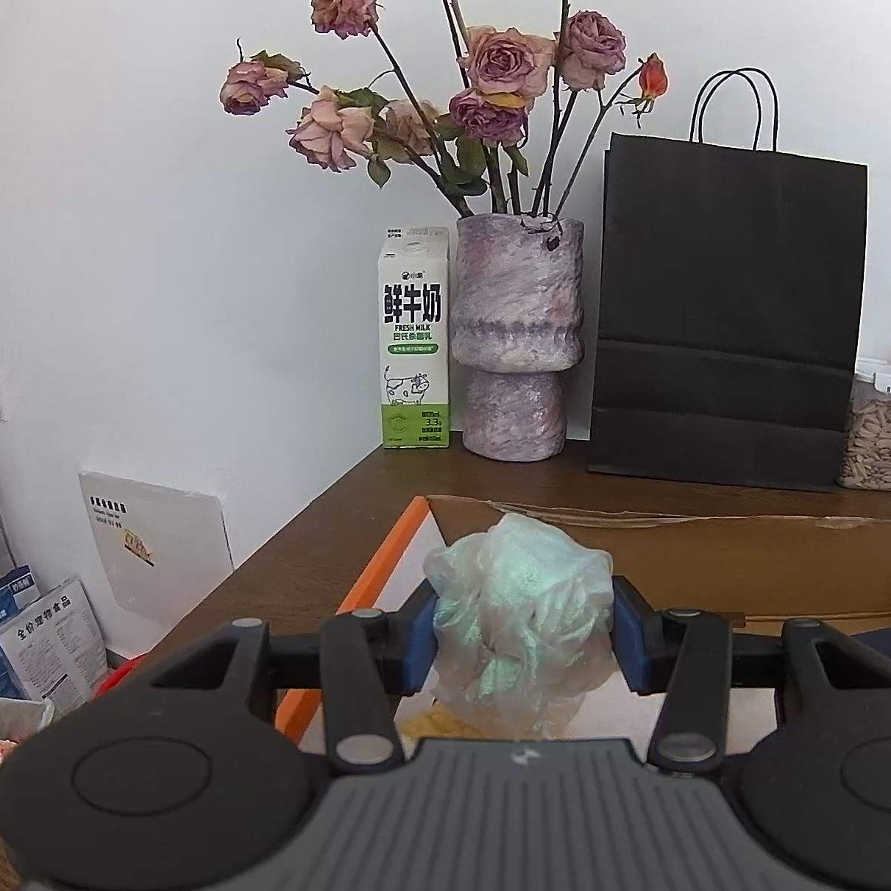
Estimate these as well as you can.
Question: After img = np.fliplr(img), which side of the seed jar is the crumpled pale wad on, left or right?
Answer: right

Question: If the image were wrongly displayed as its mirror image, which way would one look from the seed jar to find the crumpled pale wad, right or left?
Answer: right

